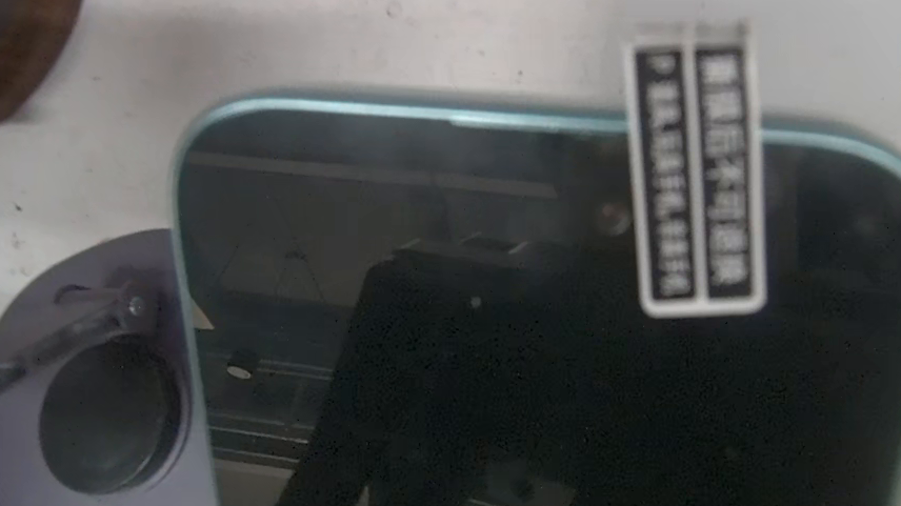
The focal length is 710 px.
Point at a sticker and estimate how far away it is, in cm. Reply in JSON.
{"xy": [691, 83], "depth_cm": 5.8}
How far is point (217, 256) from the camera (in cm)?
7.1
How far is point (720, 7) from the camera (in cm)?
16.2
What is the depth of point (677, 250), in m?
0.063
